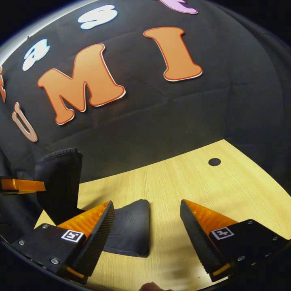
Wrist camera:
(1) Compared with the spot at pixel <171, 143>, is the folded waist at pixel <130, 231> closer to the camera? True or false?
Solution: true
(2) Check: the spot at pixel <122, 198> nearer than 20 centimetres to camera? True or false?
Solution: false
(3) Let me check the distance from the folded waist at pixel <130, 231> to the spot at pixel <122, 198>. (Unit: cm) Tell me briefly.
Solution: Close to 20.9 centimetres.
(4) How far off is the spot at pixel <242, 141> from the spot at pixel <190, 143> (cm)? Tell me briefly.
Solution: 32.7 centimetres or so.
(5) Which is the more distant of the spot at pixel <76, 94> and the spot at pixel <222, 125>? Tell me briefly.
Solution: The spot at pixel <222, 125> lies farther out.
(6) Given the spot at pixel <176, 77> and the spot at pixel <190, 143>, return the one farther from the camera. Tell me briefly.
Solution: The spot at pixel <190, 143> lies farther out.
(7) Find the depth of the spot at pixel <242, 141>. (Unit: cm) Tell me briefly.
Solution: About 58.1 centimetres from the camera.
